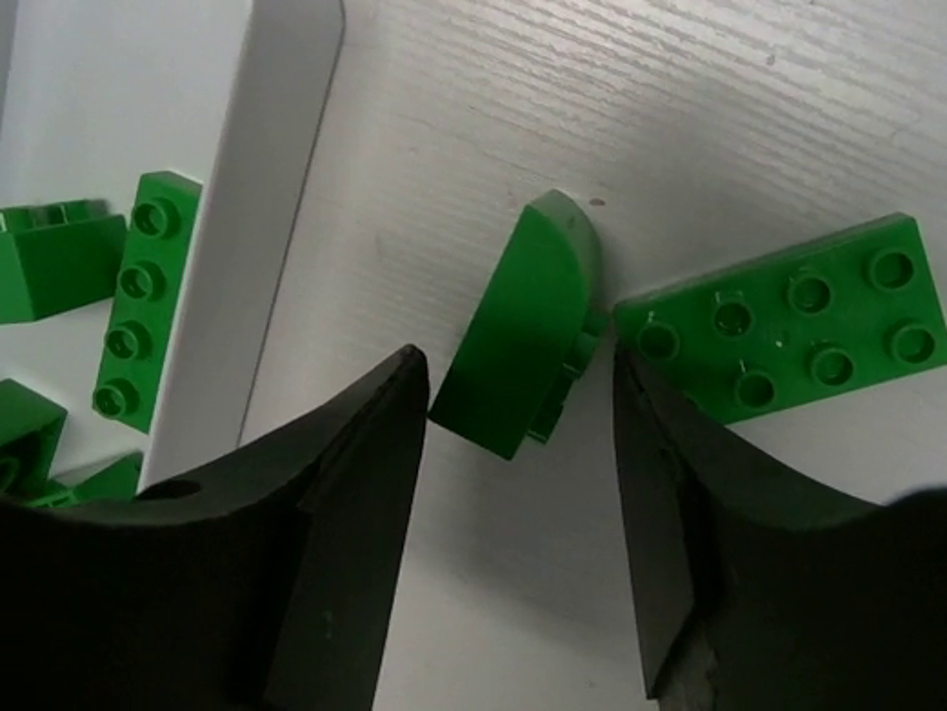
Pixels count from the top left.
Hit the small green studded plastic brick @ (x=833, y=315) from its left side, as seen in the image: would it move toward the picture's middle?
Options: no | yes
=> no
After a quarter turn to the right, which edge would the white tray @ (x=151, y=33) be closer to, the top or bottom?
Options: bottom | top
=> top
